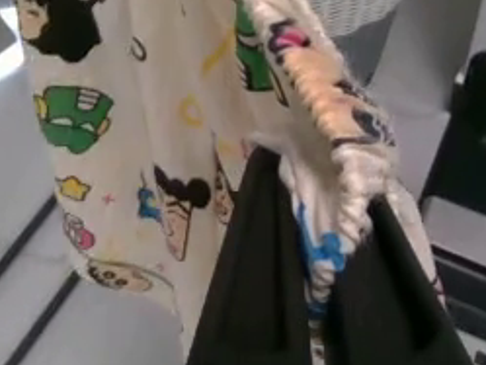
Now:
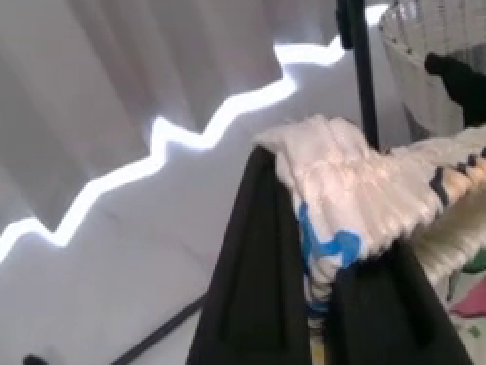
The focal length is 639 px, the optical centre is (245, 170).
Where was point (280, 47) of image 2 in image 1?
[3, 10]
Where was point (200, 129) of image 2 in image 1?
out of view
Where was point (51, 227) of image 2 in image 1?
out of view
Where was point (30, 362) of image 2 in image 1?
out of view
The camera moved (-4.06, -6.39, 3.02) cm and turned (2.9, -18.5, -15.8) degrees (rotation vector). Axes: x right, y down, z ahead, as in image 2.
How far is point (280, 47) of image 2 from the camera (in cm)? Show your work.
In image 1: (3, 10)
Lens distortion: small
With the camera's turn undone = (3, 10) rotated by (-2.9, 18.5, 15.8) degrees = (263, 23)
Disparity in y = 23 − 47 = -24 px
Pixels from centre = 23 − 170 = -147 px
Depth = (focal length × move down − pixels from centre × move ahead) ÷ disparity = (639 × (-6.39) − (-147) × 3.02) ÷ (-24) = (-4083.21 − (-443.94)) ÷ (-24) = -3639.27 ÷ (-24) = 151.6 cm
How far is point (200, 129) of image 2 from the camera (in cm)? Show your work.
In image 1: out of view, so can't triangulate
Depth by eye ≈ 147.6 cm
